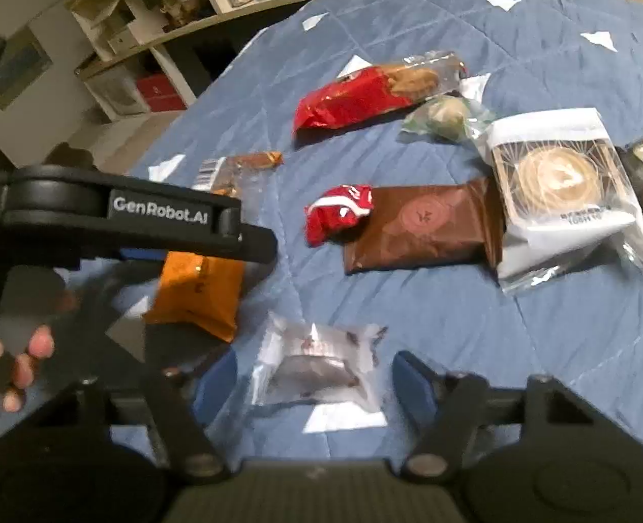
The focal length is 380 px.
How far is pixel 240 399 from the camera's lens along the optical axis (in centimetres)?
17.8

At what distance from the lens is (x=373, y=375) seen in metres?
0.164

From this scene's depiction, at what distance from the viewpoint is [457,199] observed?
18.5cm

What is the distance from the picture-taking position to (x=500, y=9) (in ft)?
0.917

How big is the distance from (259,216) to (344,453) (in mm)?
151

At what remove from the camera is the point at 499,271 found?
0.164 m

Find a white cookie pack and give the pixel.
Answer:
[560,187]

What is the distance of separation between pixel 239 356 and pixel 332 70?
248mm

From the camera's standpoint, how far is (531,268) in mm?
160

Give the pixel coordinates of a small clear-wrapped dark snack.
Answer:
(315, 367)

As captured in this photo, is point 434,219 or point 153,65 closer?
point 434,219

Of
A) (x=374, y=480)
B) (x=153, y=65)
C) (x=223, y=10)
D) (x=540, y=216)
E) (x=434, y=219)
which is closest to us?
(x=374, y=480)

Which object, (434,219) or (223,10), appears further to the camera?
(223,10)

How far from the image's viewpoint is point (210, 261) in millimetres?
197

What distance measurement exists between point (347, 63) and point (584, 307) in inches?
10.57

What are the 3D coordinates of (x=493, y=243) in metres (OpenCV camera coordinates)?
(0.083, -0.009, 0.167)

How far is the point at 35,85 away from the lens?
55.68 inches

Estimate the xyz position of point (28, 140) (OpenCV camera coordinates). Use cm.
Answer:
(-155.0, -65.6, 147.6)

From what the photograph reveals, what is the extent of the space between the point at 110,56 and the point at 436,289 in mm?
1346

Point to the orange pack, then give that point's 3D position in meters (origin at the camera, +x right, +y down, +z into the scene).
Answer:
(198,290), at (-0.064, 0.015, 0.190)
